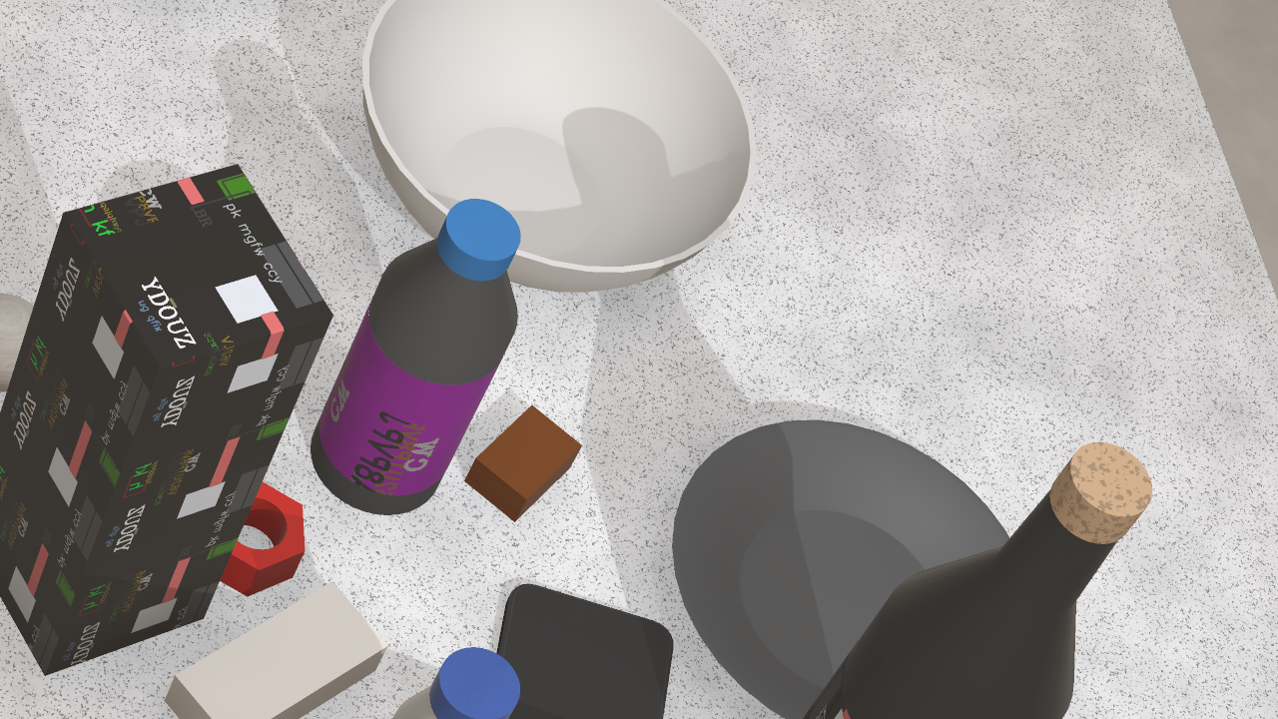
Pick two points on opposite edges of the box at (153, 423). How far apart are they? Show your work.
Physical span ~ 10.0 cm
Edge pixels: (11, 378), (270, 460)
Span in the image = sqrt((270 - 11)**2 + (460 - 378)**2) = 272 px
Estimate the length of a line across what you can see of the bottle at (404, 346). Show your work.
Physical span ~ 5.6 cm
Edge pixels: (359, 326), (488, 384)
Span in the image = sqrt((488 - 359)**2 + (384 - 326)**2) = 141 px
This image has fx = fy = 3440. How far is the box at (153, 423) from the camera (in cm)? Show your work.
Distance = focal length * physical span / span in the image = 3440 * 10.0 / 272 = 126.5 cm
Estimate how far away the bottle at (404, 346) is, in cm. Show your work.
Distance = focal length * physical span / span in the image = 3440 * 5.6 / 141 = 136.6 cm
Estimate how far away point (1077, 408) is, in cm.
158.9
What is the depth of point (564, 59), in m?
1.581
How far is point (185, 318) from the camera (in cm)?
119.0
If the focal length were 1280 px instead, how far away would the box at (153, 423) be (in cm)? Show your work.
Distance = focal length * physical span / span in the image = 1280 * 10.0 / 272 = 47.1 cm
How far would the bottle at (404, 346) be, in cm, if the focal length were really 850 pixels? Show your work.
Distance = focal length * physical span / span in the image = 850 * 5.6 / 141 = 33.8 cm
